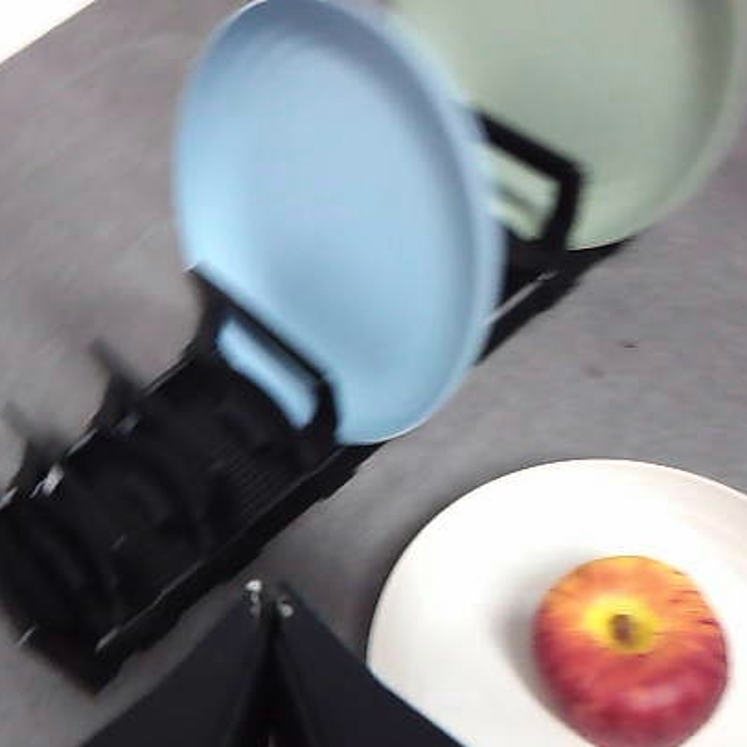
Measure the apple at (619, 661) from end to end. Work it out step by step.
Actual size ≈ 6.5 cm
Edges: (557, 704), (707, 603)
Size in the image = √((707 − 557)² + (704 − 603)²) = 181 px
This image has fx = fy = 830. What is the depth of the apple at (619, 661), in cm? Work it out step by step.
Depth = focal length × actual size / size in the image = 830 × 6.5 / 181 = 29.8 cm
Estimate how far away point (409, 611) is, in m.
0.385
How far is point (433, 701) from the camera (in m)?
0.363
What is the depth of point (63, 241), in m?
0.568
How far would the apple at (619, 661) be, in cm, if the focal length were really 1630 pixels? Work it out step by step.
Depth = focal length × actual size / size in the image = 1630 × 6.5 / 181 = 58.5 cm
